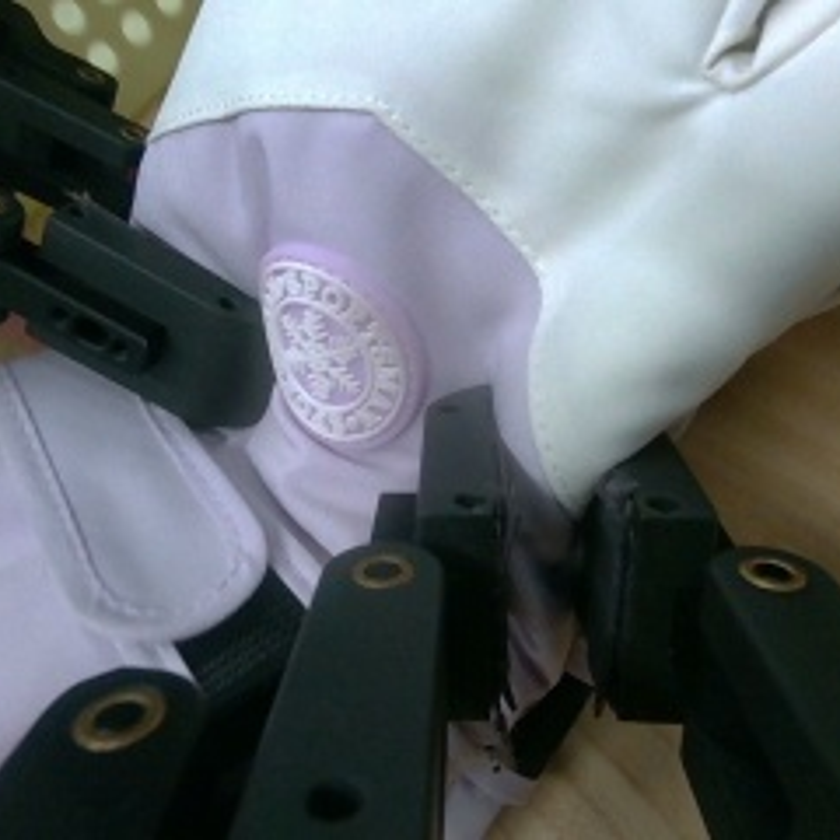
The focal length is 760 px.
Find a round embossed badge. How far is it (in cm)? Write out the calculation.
Pixel: (341, 355)
Edge pixels: (323, 261), (359, 443)
Size in the image = sqrt((359 - 323)^2 + (443 - 261)^2) = 186 px
Actual size ≈ 2.5 cm
Distance from the camera = focal length * actual size / size in the image = 760 * 2.5 / 186 = 10.2 cm
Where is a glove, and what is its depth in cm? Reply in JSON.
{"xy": [537, 201], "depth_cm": 8.7}
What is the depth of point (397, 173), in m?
0.089
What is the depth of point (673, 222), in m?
0.081
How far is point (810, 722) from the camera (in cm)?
5.3
